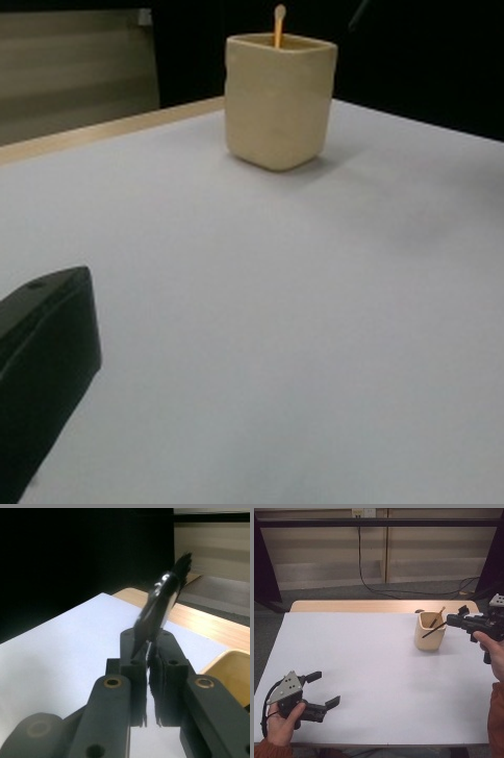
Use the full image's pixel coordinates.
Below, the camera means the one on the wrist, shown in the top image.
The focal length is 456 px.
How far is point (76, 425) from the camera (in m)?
0.193
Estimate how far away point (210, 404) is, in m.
0.207
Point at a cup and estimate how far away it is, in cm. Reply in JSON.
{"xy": [280, 99], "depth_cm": 39.1}
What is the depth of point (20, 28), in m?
1.355
